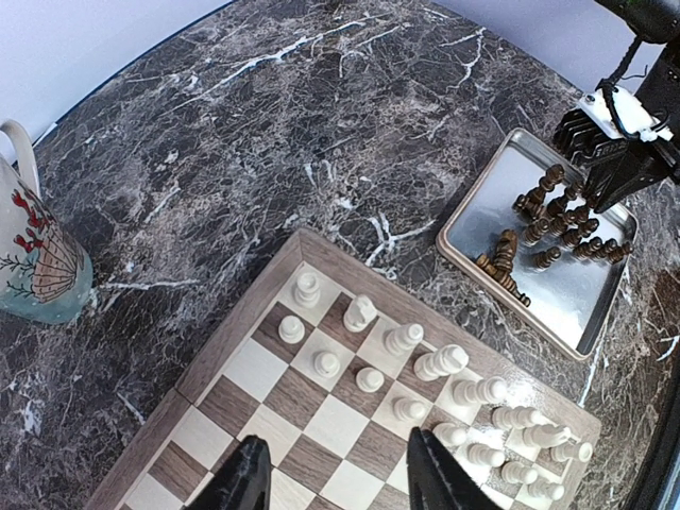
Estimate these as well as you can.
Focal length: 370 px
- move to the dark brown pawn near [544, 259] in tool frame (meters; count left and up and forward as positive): (-0.179, -0.028, 0.190)
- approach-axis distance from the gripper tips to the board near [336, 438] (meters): 0.079
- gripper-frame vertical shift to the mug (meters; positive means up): 0.003
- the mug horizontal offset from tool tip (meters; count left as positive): 0.189
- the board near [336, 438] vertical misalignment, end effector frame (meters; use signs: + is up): -0.097
